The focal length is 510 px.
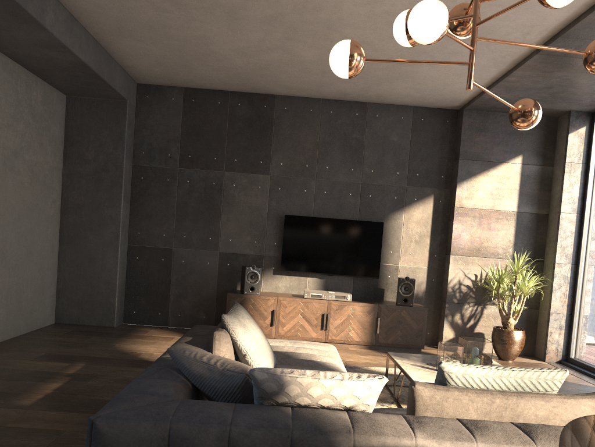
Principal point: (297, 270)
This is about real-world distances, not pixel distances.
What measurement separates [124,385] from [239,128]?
3735 mm

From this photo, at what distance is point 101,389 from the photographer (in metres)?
3.86

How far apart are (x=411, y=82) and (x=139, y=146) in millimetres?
3403

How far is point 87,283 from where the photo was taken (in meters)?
6.29

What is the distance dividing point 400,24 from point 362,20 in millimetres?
1595

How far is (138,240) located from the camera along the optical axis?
6.57 m

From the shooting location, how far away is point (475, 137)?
6.38 meters

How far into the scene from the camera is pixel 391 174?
658cm

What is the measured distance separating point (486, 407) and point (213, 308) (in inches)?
196

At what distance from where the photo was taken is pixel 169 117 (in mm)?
6487

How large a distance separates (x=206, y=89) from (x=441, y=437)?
5.74m

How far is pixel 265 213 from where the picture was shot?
6575 mm

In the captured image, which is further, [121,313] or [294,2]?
[121,313]

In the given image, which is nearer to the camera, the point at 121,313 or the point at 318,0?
the point at 318,0

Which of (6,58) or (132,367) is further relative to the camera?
(6,58)

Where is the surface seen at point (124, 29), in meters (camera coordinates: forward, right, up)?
(4.77, -1.61, 2.24)

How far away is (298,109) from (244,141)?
31.5 inches

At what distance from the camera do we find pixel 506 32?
4.22m

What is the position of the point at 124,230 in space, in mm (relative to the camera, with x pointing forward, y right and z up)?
(6377, -2156, 494)

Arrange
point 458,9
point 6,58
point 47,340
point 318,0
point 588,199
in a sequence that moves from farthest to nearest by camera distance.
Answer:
point 588,199
point 47,340
point 6,58
point 318,0
point 458,9

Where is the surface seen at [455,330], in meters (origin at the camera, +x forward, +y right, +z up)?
(6.51, 2.00, -0.76)

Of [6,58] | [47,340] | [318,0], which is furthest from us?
[47,340]

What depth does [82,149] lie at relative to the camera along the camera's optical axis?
620cm
